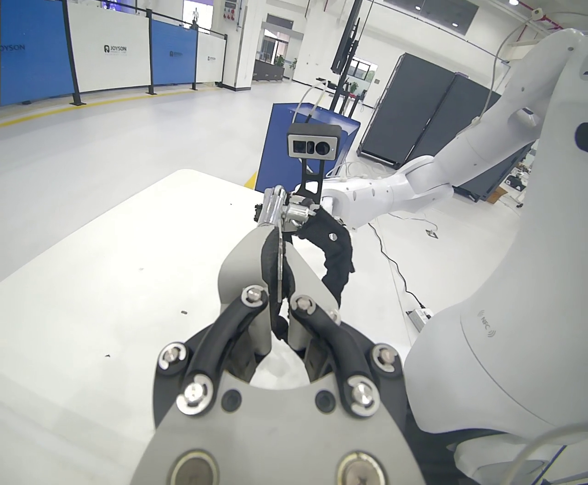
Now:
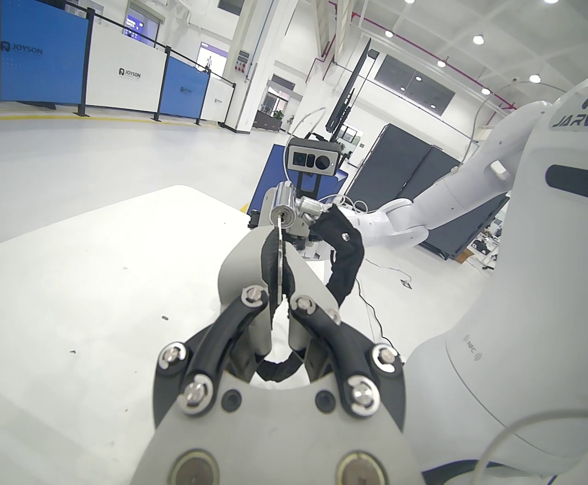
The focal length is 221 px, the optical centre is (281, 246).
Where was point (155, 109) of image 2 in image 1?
[148, 82]
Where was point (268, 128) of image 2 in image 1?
[270, 78]
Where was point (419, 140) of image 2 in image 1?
[441, 69]
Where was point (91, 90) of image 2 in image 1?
[81, 76]
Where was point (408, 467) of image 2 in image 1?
on the gripper
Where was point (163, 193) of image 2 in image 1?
[166, 182]
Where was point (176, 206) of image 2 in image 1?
[181, 194]
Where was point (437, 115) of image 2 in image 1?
[460, 35]
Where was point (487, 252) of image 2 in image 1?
[522, 188]
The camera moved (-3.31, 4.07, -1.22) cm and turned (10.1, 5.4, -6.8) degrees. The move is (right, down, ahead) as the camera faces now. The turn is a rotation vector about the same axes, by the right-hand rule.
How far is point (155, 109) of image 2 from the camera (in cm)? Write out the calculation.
Match in image 1: (148, 82)
Lens distortion: too large to triangulate
Estimated depth ~ 376.3 cm
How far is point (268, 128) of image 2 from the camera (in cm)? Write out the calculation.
Match in image 1: (270, 78)
Lens distortion: small
With the camera's turn undone = (270, 78) rotated by (-10.1, -5.4, 6.8) degrees = (267, 131)
Disparity in y = 131 - 128 = 3 px, too small to triangulate
Estimated depth ~ 659.0 cm
